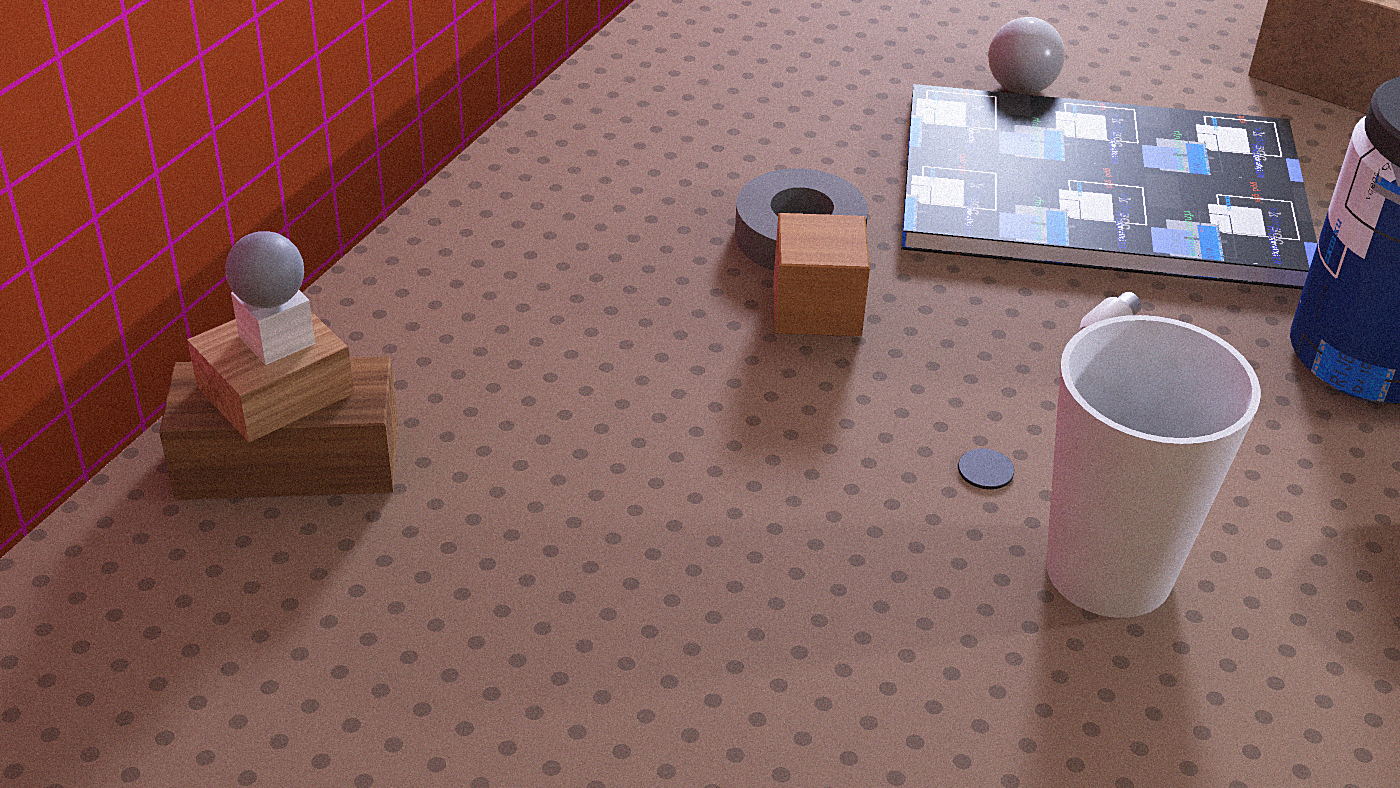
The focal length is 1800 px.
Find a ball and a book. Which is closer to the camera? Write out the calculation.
Ball: pixel (264, 269), depth: about 69.8 cm
Book: pixel (1106, 187), depth: about 93.7 cm
Comparison: 69.8 < 93.7
Answer: ball
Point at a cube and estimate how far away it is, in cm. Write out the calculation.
Location: (275, 327)
Opposite edges: (238, 330), (311, 319)
Size in the image = sqrt((311 - 238)^2 + (330 - 319)^2) = 74 px
Real size: about 3.0 cm
Depth = focal length * real size / size in the image = 1800 * 3.0 / 74 = 73.0 cm
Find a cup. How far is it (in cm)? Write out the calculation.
Location: (1132, 477)
Opposite edges: (1060, 591), (1187, 323)
Size in the image = sqrt((1187 - 1060)^2 + (591 - 323)^2) = 297 px
Real size: about 12.0 cm
Depth = focal length * real size / size in the image = 1800 * 12.0 / 297 = 72.7 cm
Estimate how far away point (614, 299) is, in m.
0.873
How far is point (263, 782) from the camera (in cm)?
65.3
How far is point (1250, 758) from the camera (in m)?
0.675
